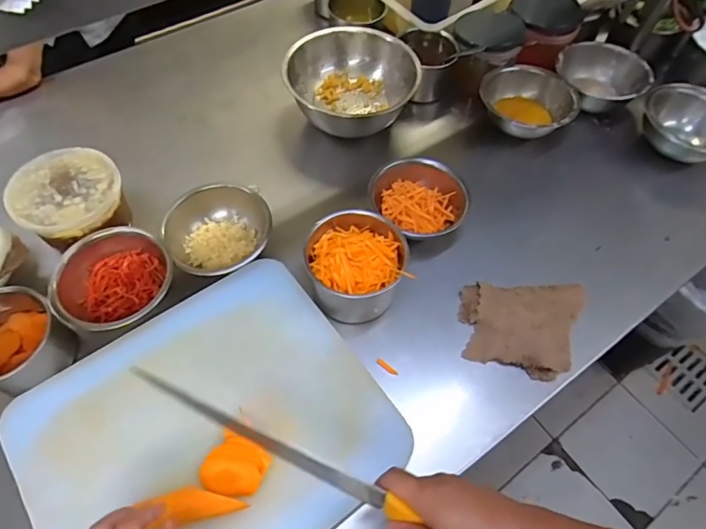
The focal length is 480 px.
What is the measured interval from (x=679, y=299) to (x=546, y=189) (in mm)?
571

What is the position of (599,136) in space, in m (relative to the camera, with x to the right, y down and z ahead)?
(0.465, -0.242, 0.898)

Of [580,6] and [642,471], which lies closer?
[580,6]

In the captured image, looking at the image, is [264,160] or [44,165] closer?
[44,165]

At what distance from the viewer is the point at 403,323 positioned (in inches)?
27.29

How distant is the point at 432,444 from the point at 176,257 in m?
0.433

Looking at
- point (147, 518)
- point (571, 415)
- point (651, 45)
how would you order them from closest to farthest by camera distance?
point (147, 518)
point (651, 45)
point (571, 415)

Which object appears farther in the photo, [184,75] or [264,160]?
[184,75]

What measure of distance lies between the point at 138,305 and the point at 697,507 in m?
1.649

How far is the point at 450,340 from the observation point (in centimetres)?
67.6

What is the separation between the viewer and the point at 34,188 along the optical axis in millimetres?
686

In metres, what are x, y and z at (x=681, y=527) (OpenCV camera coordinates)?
(0.979, 0.784, 1.414)

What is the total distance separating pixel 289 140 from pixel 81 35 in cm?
74.2

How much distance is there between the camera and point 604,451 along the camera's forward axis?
151.3 centimetres

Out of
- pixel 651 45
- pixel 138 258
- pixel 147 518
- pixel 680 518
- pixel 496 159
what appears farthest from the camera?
pixel 680 518

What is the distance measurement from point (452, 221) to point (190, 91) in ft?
1.886

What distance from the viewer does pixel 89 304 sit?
26.27 inches

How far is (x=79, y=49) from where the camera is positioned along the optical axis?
49.18 inches

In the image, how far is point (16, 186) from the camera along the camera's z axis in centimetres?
68.6

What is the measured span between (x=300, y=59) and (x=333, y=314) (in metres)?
0.460

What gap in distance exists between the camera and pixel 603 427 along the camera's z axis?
60.00 inches

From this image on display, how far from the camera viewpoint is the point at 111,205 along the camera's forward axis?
69.5 cm

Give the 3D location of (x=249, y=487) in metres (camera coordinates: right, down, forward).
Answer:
(-0.113, 0.244, 0.525)
